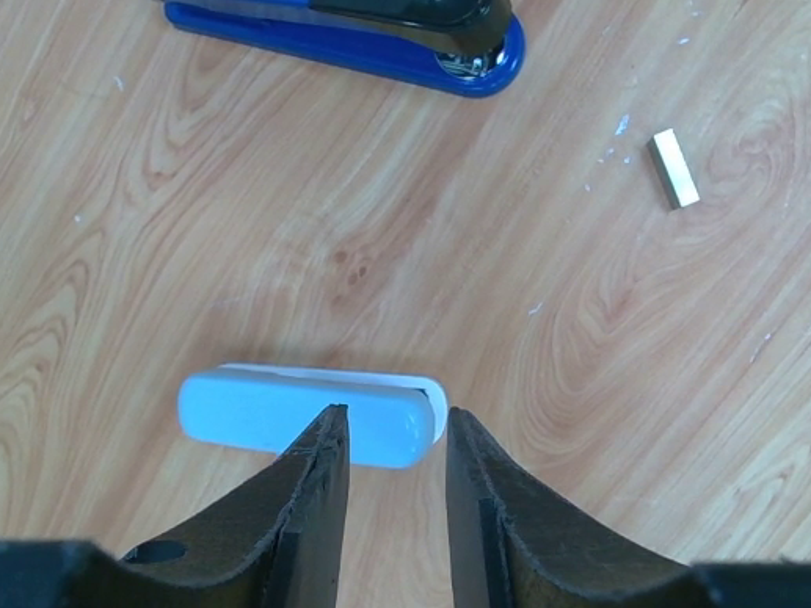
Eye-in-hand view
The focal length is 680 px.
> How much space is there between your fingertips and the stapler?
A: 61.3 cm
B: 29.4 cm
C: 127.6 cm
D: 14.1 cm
D
